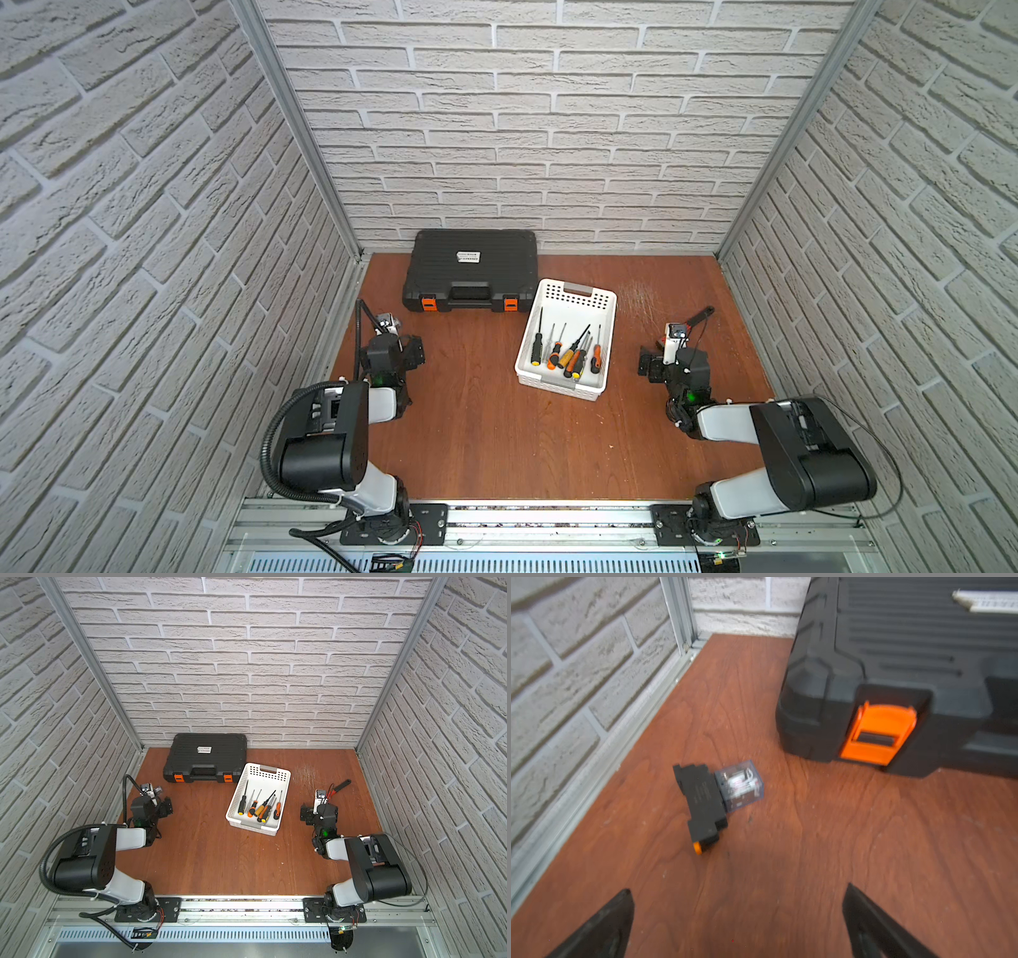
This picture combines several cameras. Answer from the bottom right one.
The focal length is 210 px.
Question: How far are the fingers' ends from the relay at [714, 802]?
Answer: 0.08 meters

